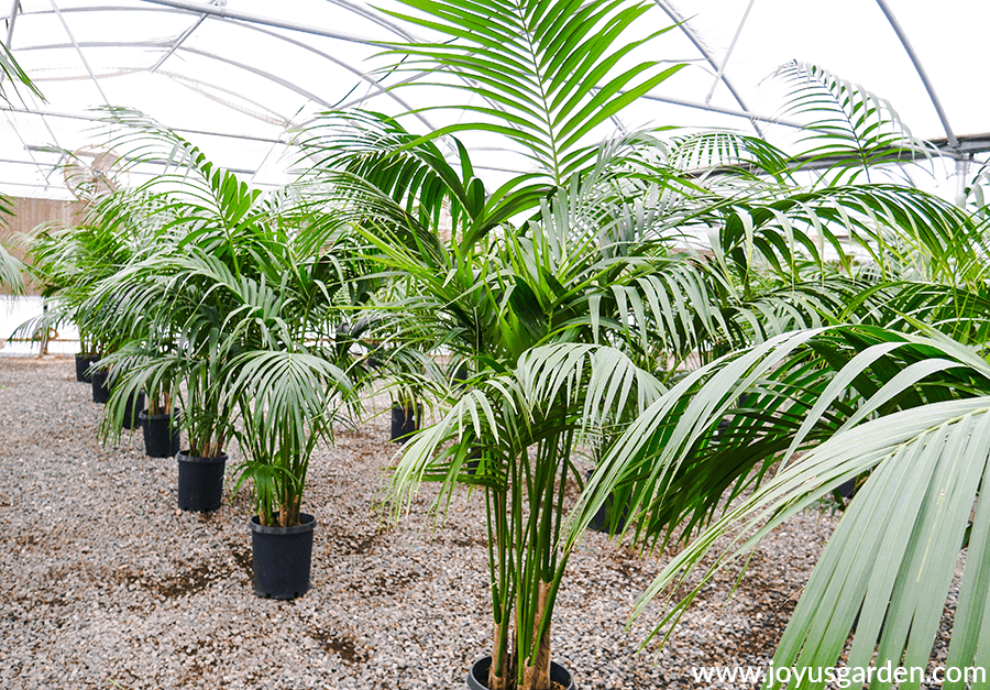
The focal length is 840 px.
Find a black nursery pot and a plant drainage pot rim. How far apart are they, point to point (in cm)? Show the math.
Black nursery pot: at (282, 558), depth ≈ 322.5 cm
Plant drainage pot rim: at (284, 530), depth ≈ 322.1 cm
Offset in the image plane ≈ 10.7 cm
Depth offset = 322.5 - 322.1 = 0.4 cm
Total distance = √(offset in the image plane² + depth offset²) = √(10.7² + 0.4²) = 10.7 cm
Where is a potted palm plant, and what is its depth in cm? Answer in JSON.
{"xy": [239, 338], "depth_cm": 320.3}
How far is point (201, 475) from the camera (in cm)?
400.5
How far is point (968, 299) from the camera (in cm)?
184.2
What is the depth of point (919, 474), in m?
1.177
